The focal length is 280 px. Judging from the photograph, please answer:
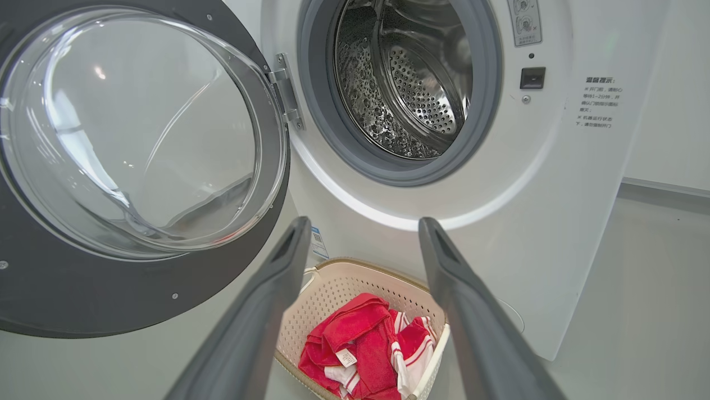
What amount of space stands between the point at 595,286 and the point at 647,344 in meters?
0.122

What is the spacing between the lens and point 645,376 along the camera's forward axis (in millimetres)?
388

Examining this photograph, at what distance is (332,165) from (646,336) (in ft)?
1.954

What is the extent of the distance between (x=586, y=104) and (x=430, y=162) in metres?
0.186

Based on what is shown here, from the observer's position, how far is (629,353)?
0.419 metres

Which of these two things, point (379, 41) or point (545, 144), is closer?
point (545, 144)

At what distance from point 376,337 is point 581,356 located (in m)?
0.328

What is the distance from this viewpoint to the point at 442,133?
711mm

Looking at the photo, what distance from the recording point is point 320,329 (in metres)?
0.469

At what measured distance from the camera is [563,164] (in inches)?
10.24

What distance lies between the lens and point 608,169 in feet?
0.787

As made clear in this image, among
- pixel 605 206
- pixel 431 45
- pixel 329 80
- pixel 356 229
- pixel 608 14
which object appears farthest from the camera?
pixel 431 45

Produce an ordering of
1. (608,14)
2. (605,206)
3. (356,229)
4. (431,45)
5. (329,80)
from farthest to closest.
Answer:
(431,45)
(356,229)
(329,80)
(605,206)
(608,14)

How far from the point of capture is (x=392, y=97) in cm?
71.4

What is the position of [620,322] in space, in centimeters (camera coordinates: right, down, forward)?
(45.4, 20.8, 46.2)

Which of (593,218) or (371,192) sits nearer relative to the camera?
(593,218)

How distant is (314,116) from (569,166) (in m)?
0.358

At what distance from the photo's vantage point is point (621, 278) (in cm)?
52.9

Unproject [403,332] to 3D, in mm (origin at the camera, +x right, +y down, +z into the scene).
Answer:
(75, 211, 445)

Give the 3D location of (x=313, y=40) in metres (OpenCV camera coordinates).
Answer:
(-0.062, -0.233, 0.399)

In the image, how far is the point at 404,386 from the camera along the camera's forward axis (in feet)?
1.192

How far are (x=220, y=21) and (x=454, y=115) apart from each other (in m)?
0.518

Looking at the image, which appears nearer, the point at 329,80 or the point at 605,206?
the point at 605,206
